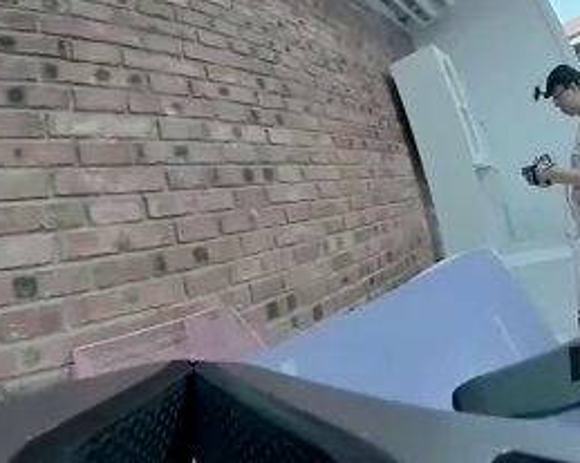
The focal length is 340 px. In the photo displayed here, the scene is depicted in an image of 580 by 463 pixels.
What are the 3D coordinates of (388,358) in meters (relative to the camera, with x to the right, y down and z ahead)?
(0.069, 0.087, 0.233)

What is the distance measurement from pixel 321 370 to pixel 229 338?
1.759ft

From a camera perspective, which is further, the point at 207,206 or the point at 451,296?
the point at 207,206

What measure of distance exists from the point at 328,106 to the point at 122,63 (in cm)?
82.1

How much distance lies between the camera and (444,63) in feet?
5.59

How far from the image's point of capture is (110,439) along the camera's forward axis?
0.06m

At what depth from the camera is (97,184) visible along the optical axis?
55.1 centimetres

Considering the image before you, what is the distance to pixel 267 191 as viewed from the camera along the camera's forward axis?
2.984ft

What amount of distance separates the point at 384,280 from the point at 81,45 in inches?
49.27

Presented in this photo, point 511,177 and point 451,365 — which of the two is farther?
point 511,177

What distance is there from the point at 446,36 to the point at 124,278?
117.14 inches

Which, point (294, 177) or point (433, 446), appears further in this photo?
point (294, 177)

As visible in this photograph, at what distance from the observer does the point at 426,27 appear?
254.1 centimetres

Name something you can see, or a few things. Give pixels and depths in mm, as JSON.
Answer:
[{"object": "notebook", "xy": [431, 329], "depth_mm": 238}]

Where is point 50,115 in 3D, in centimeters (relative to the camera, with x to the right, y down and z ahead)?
(-43.0, -21.2, 49.0)

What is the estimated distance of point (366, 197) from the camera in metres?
1.34

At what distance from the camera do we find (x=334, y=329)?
251 mm

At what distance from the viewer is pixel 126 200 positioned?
594mm
